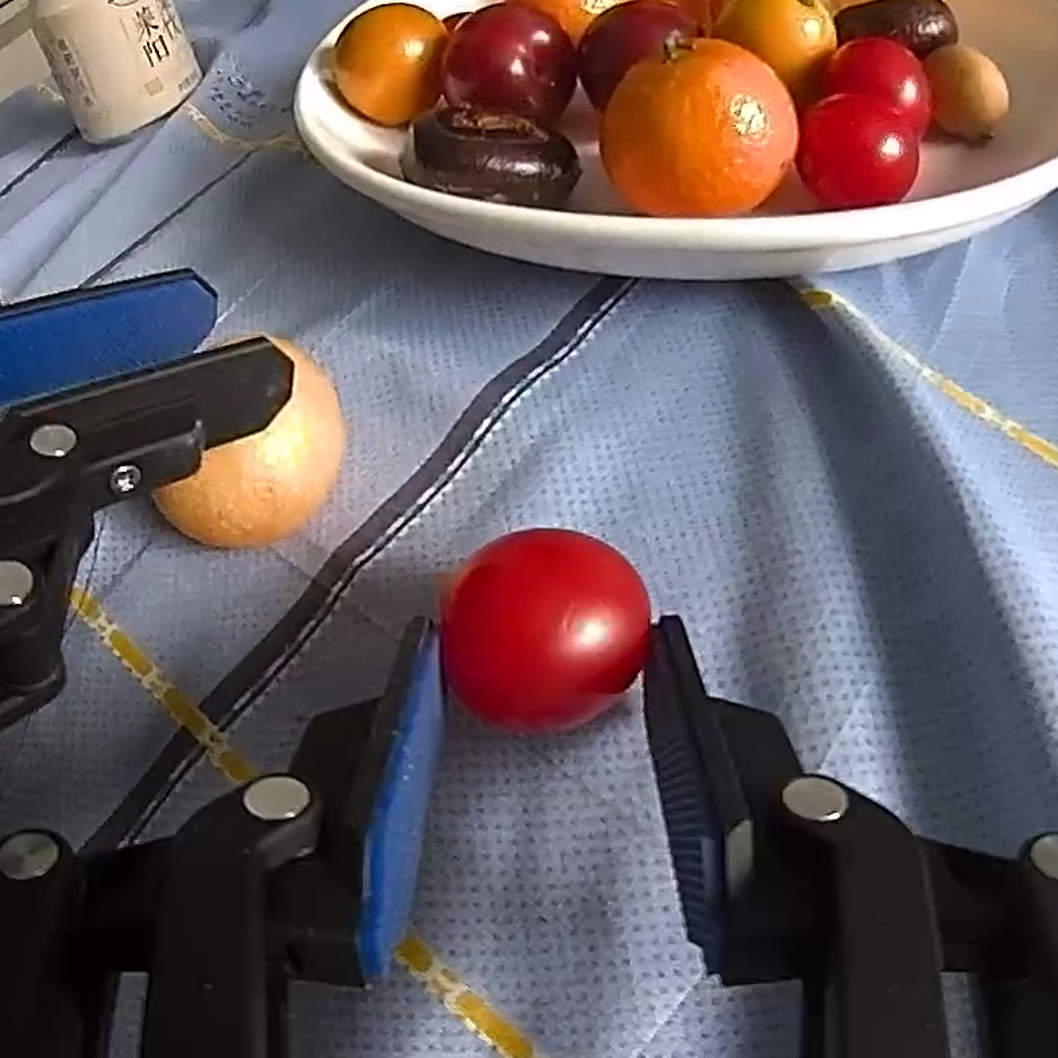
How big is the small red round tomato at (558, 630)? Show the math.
True size ≈ 3.1 cm
Edge pixels: (440, 630), (651, 630)
Apparent size = 651 - 440 = 211 px
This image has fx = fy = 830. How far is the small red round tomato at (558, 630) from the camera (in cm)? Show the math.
Distance = focal length · true size / apparent size = 830 · 3.1 / 211 = 12.2 cm
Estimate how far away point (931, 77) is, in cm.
19.7
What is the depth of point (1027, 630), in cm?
11.3
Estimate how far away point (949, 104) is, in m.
0.196
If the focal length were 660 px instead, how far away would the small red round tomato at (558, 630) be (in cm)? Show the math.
Distance = focal length · true size / apparent size = 660 · 3.1 / 211 = 9.7 cm
